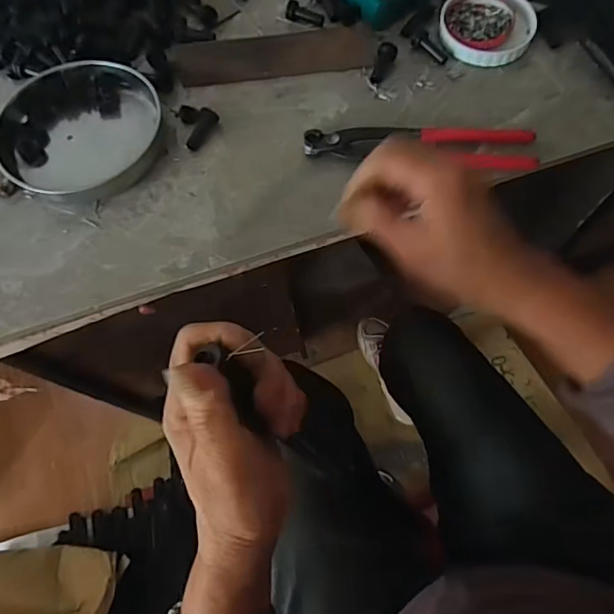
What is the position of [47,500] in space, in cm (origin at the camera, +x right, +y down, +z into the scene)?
(-57.4, 42.9, 112.9)

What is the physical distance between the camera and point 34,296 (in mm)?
400

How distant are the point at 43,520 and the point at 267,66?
1.081m

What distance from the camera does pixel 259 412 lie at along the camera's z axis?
0.268 meters

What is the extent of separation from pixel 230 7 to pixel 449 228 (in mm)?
394

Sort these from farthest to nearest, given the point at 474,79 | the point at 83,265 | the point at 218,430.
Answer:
the point at 474,79, the point at 83,265, the point at 218,430

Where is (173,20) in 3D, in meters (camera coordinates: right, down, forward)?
(-0.134, -0.290, 0.493)

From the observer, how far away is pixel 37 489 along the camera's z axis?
1.140 meters

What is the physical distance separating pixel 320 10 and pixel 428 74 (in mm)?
134

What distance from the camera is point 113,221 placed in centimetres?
42.1

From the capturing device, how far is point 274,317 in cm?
73.2

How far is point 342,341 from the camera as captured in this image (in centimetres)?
114.8

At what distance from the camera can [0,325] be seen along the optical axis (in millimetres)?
394

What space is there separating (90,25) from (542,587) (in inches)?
26.33

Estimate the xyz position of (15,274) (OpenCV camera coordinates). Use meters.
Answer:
(-0.236, -0.027, 0.409)

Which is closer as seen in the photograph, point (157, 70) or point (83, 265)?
point (83, 265)

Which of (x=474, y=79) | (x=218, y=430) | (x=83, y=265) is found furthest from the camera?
(x=474, y=79)

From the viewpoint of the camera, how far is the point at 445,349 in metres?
0.534

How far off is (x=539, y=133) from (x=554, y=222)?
464 millimetres

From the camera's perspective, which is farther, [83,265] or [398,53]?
[398,53]

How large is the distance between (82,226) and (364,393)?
0.845 metres

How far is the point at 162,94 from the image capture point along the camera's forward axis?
469 mm
